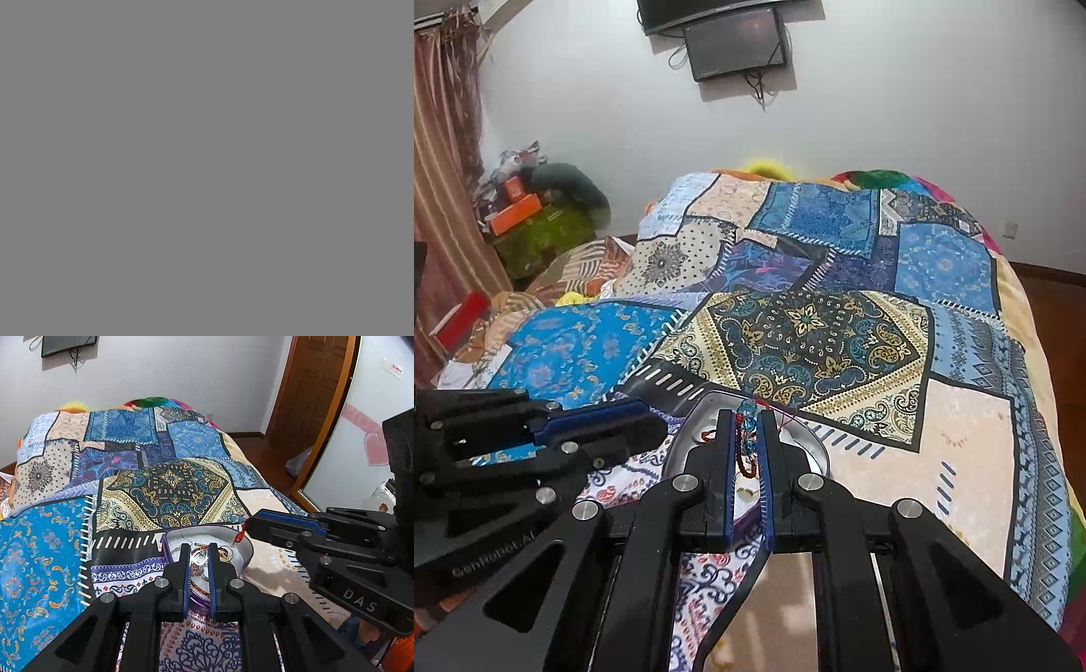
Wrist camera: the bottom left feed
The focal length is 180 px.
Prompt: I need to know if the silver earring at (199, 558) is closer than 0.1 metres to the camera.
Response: No

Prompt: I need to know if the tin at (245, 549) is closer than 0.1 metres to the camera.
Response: No

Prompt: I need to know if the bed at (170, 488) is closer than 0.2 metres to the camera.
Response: No

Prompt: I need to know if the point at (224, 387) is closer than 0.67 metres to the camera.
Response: No

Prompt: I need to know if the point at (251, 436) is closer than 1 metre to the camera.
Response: No

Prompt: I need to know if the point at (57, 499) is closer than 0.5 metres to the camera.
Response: Yes

